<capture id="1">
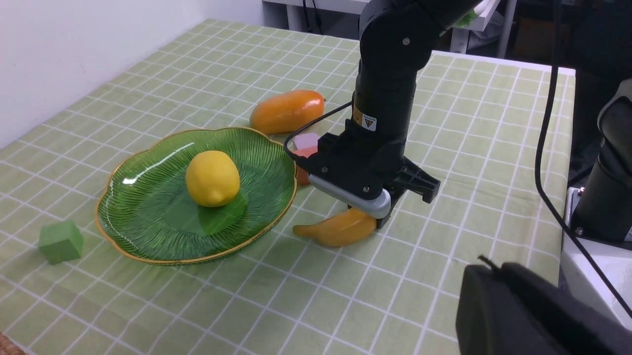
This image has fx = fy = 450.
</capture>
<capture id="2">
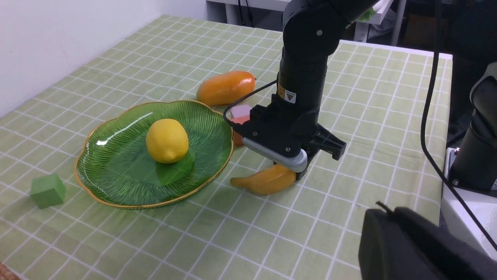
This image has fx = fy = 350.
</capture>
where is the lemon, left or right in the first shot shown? left
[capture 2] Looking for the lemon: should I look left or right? left
